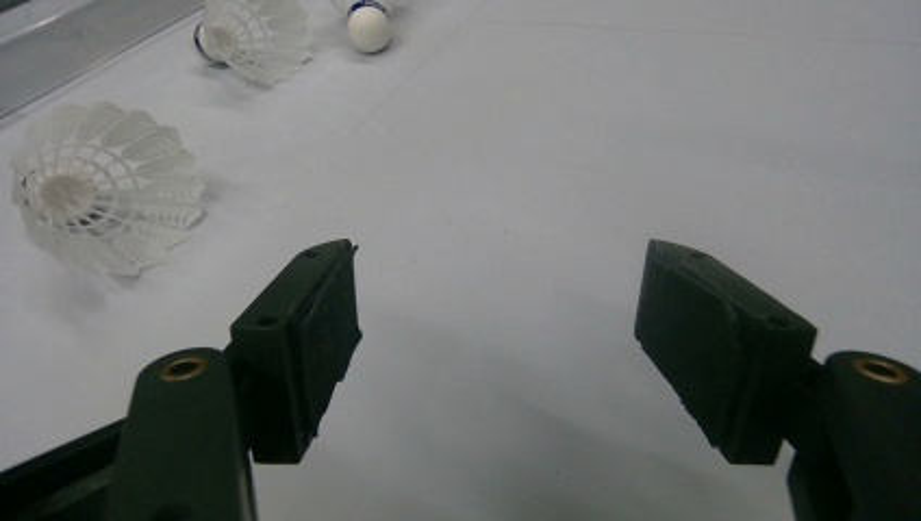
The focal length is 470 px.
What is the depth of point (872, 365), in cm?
6.4
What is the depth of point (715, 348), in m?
0.075
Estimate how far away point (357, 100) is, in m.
0.255
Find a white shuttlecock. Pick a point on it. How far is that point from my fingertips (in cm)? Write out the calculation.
Where the fingertips would meet: at (497, 287), depth ≈ 11.2 cm
White shuttlecock: at (107, 183), depth ≈ 17.7 cm
Forward = object depth − fingertip depth = 17.7 − 11.2 = 6.5 cm
Right of the fingertips ≈ -14.2 cm
Down from the fingertips ≈ -3.6 cm
Straight-line distance = √(forward² + right² + down²) = √(6.5² + (-14.2)² + (-3.6)²) = 16.0 cm
